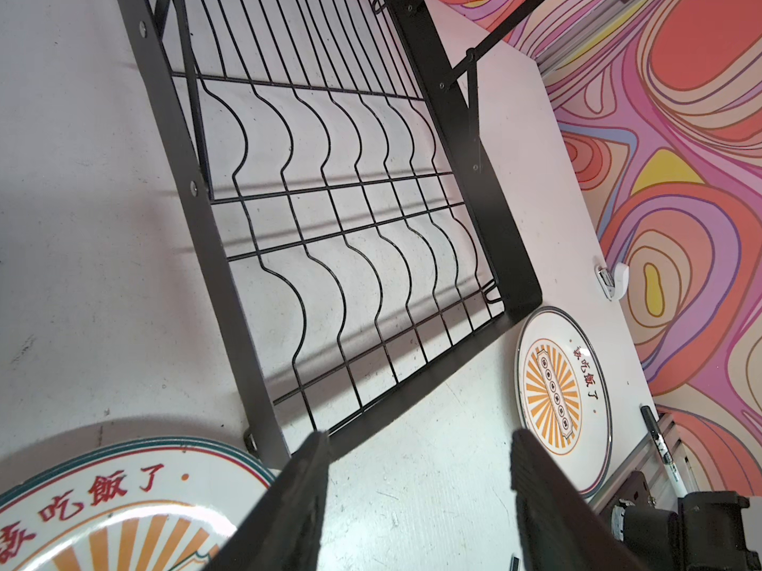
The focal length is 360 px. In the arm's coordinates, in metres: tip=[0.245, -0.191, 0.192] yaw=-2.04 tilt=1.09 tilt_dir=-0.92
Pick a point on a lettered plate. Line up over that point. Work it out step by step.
Lettered plate: pixel (146, 503)
Spot straight below the gripper: (234, 449)
Gap right in the image ≈ -0.035 m
Gap up in the image ≈ -0.022 m
Image right, in the arm's axes = (cos(yaw), sin(yaw)) = (cos(-2.04), sin(-2.04)) = (-0.452, -0.892)
Image up, in the arm's axes = (-sin(yaw), cos(yaw)) = (0.892, -0.452)
Move = gap right * image right + gap up * image up = -0.035 * (-0.452, -0.892) + (-0.022) * (0.892, -0.452) = (-0.004, 0.041) m
New position = tip + move = (0.245, -0.191) + (-0.004, 0.041) = (0.241, -0.150) m
Distance to move = sqrt((-0.004)^2 + 0.041^2) = 0.041 m
Lined up before the move (within 0.02 m)? 0.041 >= 0.02, so no
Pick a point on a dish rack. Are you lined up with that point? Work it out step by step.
Dish rack: pixel (358, 247)
Spot straight below the gripper: (234, 449)
Gap right in the image ≈ 0.067 m
Gap up in the image ≈ 0.140 m
Image right, in the arm's axes = (cos(yaw), sin(yaw)) = (cos(-2.04), sin(-2.04)) = (-0.452, -0.892)
Image up, in the arm's axes = (-sin(yaw), cos(yaw)) = (0.892, -0.452)
Move = gap right * image right + gap up * image up = 0.067 * (-0.452, -0.892) + 0.140 * (0.892, -0.452) = (0.095, -0.123) m
New position = tip + move = (0.245, -0.191) + (0.095, -0.123) = (0.340, -0.314) m
Distance to move = sqrt(0.095^2 + (-0.123)^2) = 0.155 m
Lined up (within 0.02 m)? 0.155 >= 0.02, so no
